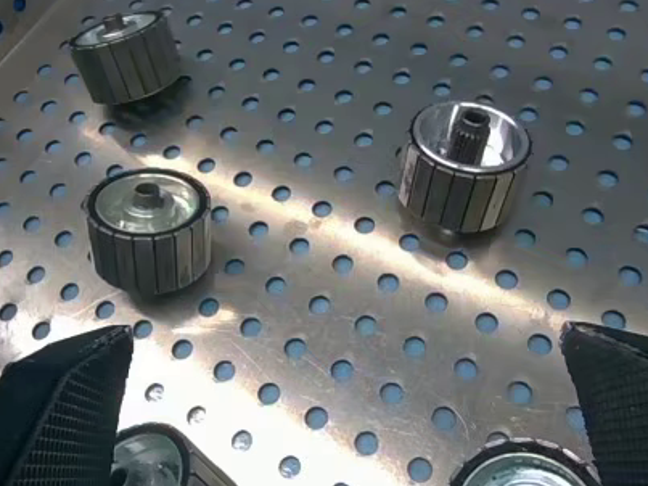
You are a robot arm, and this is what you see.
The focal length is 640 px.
Q1. Does the width of the shiny silver metal roller at (467, 152) exceed 1.6 cm?
(A) Yes
(B) No
A1. A

